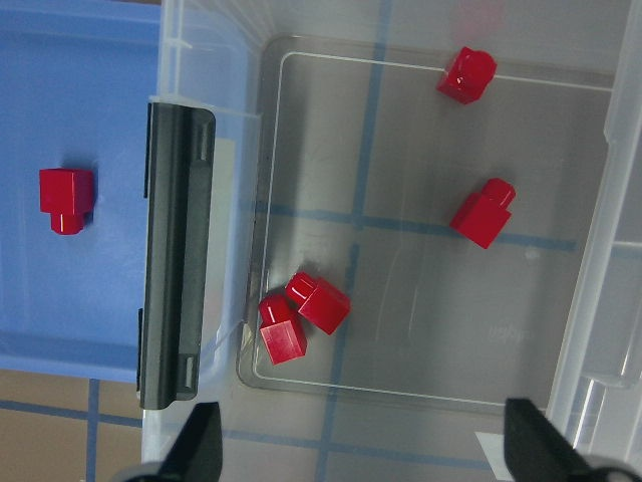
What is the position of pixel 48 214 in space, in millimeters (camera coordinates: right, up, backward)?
(-263, 25, -441)

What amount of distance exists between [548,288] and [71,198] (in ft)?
1.458

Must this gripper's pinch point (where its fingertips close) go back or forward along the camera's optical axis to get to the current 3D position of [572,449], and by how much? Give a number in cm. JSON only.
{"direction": "back", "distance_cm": 4.7}

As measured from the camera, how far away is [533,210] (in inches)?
16.84

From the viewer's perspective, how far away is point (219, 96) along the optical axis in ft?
1.014

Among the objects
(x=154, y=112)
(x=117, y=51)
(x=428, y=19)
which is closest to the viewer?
(x=154, y=112)

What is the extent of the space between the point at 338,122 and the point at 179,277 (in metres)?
0.215

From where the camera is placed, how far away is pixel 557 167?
1.376 ft

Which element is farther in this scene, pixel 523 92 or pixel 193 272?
pixel 523 92

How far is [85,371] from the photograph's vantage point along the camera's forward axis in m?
0.444

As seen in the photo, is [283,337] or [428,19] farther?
[283,337]

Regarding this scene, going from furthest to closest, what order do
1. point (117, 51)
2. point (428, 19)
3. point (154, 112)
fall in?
point (117, 51), point (428, 19), point (154, 112)

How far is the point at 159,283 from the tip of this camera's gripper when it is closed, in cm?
15.5

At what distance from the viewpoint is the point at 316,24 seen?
38.2 cm

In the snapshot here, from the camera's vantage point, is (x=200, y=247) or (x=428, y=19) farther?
(x=428, y=19)

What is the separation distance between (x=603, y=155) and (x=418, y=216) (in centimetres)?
17.2

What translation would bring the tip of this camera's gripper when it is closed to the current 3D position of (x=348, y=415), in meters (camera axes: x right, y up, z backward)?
(0.012, -0.120, -0.312)

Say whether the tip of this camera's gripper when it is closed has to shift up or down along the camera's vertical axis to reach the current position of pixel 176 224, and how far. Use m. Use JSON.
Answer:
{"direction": "up", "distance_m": 0.067}

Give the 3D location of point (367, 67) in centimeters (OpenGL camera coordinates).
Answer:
(3.7, 15.1, -40.6)

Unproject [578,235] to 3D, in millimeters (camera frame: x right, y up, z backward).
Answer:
(235, 4, -431)

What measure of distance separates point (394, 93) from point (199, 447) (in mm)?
354

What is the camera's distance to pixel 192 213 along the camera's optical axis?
0.270 m

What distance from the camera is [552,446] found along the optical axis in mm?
115

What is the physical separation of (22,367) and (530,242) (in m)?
0.497

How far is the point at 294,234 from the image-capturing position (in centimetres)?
43.7

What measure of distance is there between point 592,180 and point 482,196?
11.3cm

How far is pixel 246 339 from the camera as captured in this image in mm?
459
